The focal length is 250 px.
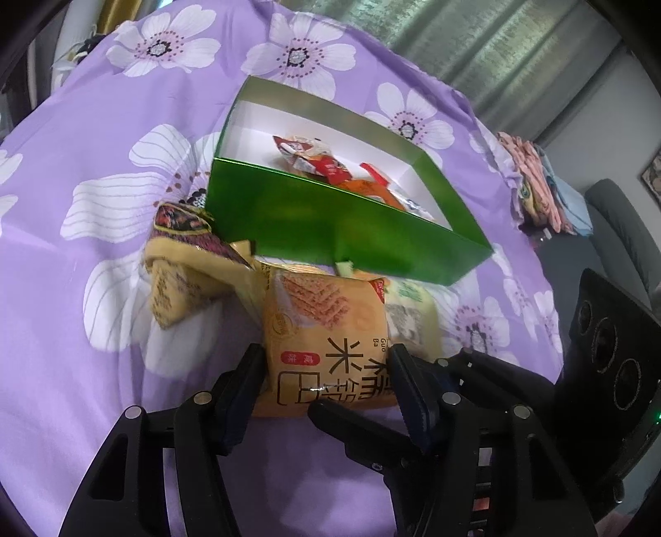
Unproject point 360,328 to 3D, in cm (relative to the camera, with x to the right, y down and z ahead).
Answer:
(1.6, 2.2, 12.0)

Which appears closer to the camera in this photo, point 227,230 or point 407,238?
point 227,230

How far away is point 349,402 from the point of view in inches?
4.15

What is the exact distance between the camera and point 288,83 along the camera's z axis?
0.390 metres

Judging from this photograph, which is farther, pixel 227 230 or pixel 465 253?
pixel 465 253

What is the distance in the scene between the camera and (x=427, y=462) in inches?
2.71

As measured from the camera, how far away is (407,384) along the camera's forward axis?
87 millimetres

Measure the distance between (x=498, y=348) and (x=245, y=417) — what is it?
31.0 centimetres

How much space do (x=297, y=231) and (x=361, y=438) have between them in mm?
121

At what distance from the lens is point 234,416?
7.3cm

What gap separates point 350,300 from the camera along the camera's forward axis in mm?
127

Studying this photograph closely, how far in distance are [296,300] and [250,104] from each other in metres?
0.249

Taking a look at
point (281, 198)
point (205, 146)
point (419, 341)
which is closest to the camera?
point (281, 198)

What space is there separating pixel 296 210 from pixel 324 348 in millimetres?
79

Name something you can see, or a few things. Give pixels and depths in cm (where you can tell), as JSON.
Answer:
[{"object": "orange snack packet", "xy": [326, 331], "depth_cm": 11.4}, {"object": "purple flowered cloth", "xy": [83, 289]}, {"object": "grey chair", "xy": [620, 223]}, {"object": "open green box", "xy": [331, 231], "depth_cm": 16.3}]

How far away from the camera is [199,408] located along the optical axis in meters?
0.067

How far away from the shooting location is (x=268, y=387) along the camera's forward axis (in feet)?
0.329

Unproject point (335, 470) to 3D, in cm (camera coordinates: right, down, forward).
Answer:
(0.4, 10.3, 11.2)
